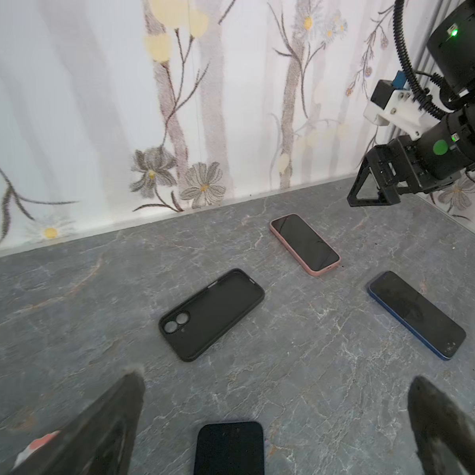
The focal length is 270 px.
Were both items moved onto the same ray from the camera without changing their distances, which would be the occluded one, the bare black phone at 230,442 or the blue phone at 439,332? the blue phone
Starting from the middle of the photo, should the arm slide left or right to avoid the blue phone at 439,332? left
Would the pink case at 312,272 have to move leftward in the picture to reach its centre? yes
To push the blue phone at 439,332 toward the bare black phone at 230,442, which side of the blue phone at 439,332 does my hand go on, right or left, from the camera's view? right
